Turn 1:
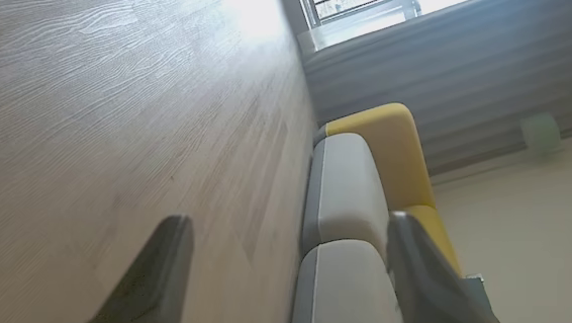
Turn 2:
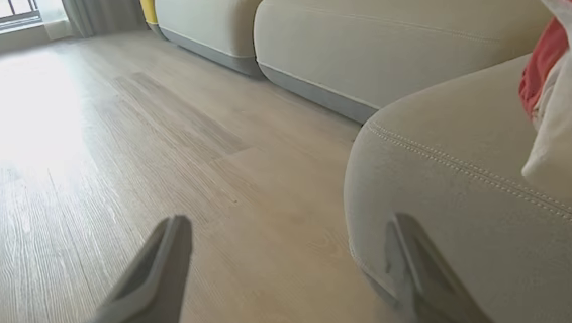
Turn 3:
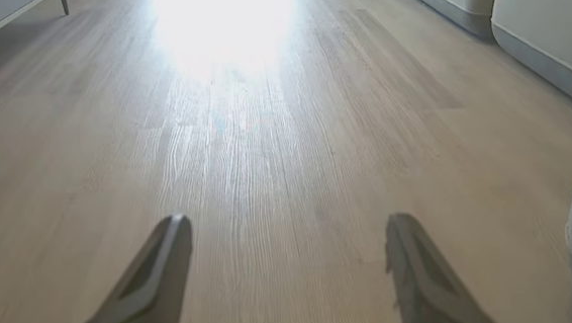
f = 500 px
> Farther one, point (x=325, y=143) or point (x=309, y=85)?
Point (x=309, y=85).
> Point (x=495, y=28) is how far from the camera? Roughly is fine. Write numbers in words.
Five feet.
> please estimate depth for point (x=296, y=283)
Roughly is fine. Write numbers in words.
Three feet.
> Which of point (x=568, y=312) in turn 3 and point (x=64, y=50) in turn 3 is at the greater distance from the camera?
Point (x=64, y=50) in turn 3.
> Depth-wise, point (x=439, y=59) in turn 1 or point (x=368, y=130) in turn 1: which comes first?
Point (x=368, y=130) in turn 1.
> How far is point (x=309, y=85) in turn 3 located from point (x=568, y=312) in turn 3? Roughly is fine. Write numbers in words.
Three feet.
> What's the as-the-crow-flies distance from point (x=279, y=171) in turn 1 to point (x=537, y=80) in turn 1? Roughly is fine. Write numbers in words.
Seven feet.
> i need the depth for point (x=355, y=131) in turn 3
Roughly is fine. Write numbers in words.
Four feet.
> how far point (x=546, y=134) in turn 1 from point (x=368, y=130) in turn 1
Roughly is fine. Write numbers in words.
Four feet.
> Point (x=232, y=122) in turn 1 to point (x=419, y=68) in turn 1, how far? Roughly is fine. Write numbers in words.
Seven feet.
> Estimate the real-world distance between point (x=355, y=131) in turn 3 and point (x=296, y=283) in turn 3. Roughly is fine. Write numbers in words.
Two feet.
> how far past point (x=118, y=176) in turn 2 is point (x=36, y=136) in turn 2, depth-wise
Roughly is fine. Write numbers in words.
One foot.
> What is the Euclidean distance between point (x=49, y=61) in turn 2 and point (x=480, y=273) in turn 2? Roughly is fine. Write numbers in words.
Nine feet.
